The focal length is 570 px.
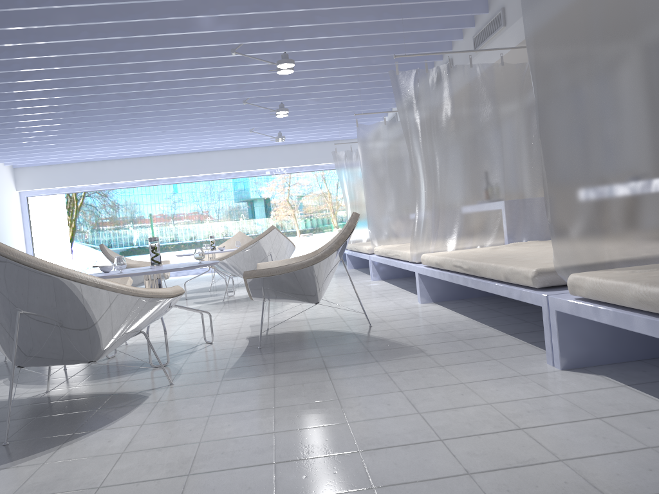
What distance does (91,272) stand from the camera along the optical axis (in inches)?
512

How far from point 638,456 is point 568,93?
4.84 ft

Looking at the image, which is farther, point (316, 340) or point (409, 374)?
point (316, 340)

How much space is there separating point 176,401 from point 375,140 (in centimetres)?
486

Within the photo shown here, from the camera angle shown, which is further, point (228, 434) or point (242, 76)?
point (242, 76)

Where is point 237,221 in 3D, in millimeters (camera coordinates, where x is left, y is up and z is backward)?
(2140, 593, -13316)

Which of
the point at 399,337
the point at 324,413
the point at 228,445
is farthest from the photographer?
the point at 399,337

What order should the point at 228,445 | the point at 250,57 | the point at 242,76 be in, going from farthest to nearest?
1. the point at 242,76
2. the point at 250,57
3. the point at 228,445

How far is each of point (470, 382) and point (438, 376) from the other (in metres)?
0.17

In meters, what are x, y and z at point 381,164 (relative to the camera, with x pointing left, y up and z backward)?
(-0.61, 0.98, -6.76)

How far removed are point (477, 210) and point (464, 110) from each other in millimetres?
811

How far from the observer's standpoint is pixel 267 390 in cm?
245

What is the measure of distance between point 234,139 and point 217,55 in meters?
4.90

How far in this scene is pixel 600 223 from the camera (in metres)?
2.37

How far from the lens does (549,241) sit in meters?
4.23

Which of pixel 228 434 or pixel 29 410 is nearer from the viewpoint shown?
pixel 228 434

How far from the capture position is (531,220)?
4.68 m

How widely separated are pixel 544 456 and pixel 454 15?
14.7 ft

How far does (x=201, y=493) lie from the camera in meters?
1.52

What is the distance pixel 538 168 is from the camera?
4646mm

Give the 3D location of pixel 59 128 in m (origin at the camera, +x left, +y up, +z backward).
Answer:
(3.85, 1.69, -8.14)

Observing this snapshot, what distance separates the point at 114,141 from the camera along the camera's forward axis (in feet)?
31.4

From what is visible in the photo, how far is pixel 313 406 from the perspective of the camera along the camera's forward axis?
217 cm
